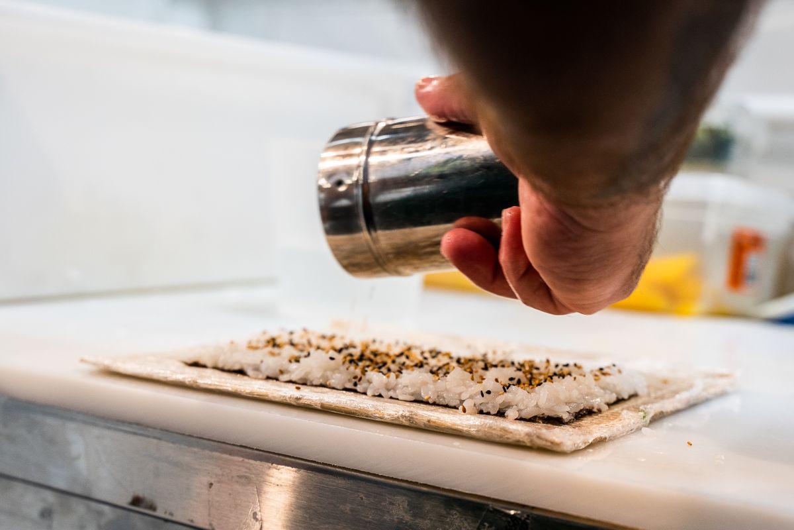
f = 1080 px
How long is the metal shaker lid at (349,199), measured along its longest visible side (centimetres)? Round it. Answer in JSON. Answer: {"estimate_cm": 7}
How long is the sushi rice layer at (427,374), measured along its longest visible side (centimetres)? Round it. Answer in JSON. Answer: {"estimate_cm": 20}
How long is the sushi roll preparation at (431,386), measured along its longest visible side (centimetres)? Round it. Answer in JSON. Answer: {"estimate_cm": 28}
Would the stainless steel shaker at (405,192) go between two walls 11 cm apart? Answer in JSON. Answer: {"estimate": true}
